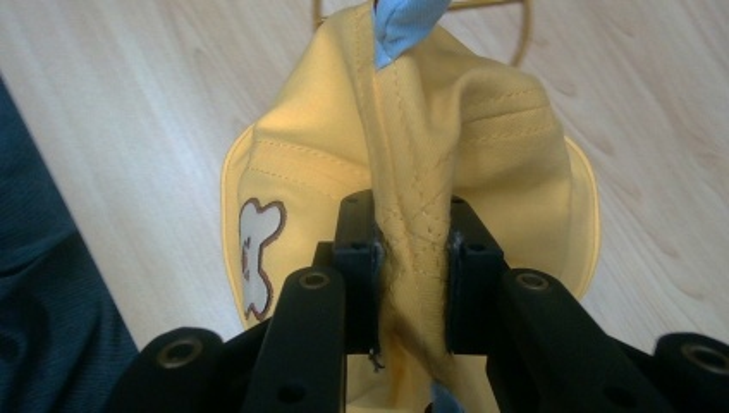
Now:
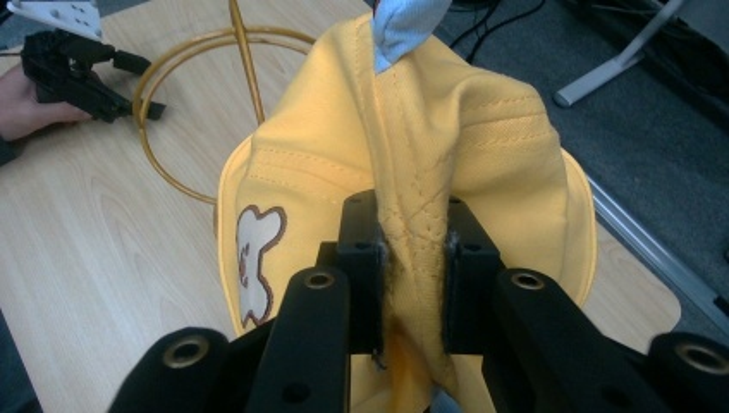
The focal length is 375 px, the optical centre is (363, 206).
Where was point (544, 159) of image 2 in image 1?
moved
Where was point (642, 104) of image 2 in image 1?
out of view
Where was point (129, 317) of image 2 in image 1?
[191, 142]
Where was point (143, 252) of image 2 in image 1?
[207, 46]
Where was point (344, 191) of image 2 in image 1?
moved
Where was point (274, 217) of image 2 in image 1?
moved
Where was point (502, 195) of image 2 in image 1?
moved
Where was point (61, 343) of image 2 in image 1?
[101, 164]
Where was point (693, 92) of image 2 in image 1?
out of view
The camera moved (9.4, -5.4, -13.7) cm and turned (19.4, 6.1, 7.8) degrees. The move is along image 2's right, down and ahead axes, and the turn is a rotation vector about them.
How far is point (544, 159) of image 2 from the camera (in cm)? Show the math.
Match in image 1: it moved, so can't triangulate
Depth ≈ 11.7 cm
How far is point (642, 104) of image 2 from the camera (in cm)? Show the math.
Match in image 1: out of view, so can't triangulate
Depth ≈ 144.3 cm
